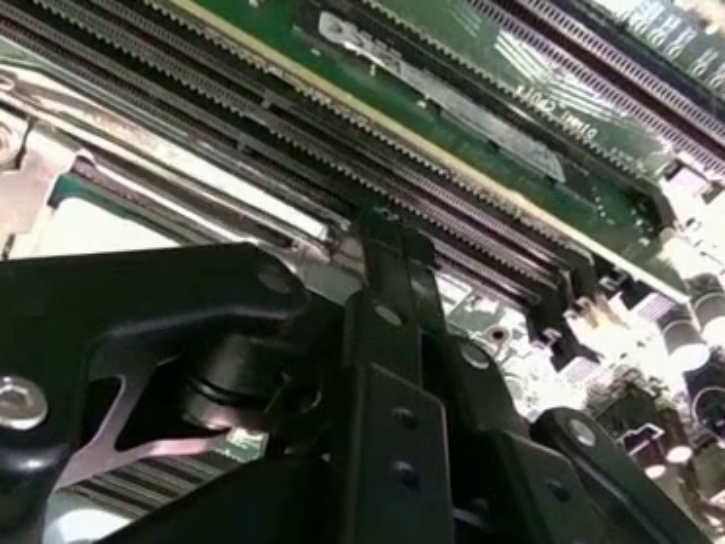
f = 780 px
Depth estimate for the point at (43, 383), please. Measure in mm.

74 millimetres

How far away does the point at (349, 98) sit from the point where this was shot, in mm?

137 millimetres

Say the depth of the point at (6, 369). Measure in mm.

73 millimetres

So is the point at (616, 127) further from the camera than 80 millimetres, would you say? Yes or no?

Yes

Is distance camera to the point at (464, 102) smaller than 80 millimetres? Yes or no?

No

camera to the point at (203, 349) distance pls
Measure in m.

0.104 metres

